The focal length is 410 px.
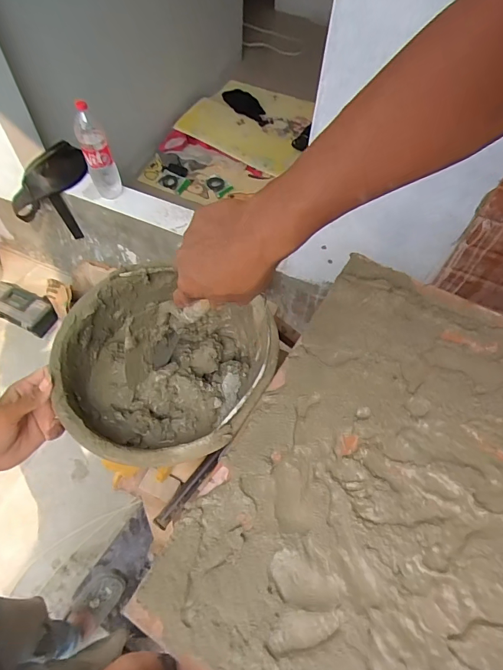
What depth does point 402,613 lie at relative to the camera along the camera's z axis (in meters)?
0.369

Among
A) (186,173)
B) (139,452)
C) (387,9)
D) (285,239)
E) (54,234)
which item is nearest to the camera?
(285,239)

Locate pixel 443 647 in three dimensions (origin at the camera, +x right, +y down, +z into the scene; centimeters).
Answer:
(16.7, 27.3, 35.3)

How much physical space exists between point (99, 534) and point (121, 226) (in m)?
1.073

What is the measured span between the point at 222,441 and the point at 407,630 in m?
0.243

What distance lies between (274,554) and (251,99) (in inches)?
97.26

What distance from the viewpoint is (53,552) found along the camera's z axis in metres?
1.364

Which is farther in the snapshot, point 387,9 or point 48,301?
point 48,301

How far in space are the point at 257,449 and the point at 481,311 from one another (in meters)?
0.334

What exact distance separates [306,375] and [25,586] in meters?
1.372

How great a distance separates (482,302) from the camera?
1.045 m

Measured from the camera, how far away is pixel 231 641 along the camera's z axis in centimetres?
36.1

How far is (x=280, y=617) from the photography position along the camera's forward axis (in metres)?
0.367

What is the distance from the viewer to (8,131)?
1262 mm

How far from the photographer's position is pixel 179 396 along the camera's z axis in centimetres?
54.3

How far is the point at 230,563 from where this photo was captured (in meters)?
0.388

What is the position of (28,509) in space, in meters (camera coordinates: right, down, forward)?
(-0.822, 0.642, 1.493)

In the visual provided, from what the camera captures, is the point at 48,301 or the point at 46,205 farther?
the point at 48,301

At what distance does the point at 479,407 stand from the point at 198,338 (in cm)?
37.2

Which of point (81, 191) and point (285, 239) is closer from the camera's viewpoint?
point (285, 239)

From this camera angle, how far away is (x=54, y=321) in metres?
1.798

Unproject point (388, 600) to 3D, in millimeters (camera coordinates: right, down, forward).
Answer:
(126, 244, 373)

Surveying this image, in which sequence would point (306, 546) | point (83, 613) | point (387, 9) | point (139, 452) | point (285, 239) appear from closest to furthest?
point (285, 239)
point (306, 546)
point (139, 452)
point (387, 9)
point (83, 613)
